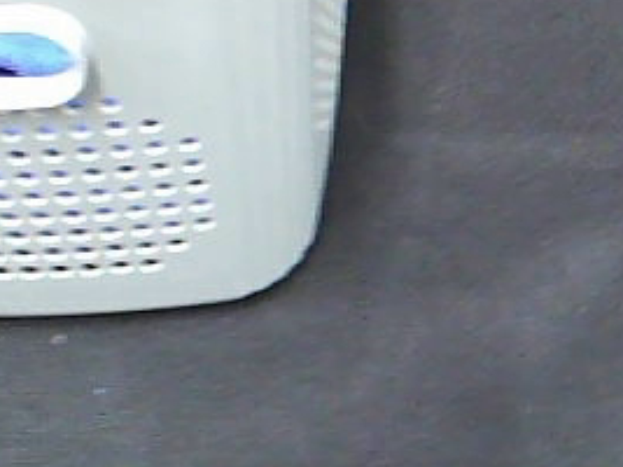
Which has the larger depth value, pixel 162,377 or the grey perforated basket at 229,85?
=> Pixel 162,377 is further away.
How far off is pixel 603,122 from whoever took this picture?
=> It's roughly 48.1 centimetres from the lens.
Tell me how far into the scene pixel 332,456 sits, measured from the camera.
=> It's roughly 39.2 centimetres from the lens.
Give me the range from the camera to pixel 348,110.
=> The depth is 49.0 centimetres.
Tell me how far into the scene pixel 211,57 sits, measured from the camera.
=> I'd say 32.4 centimetres.
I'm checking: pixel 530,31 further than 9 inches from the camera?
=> yes
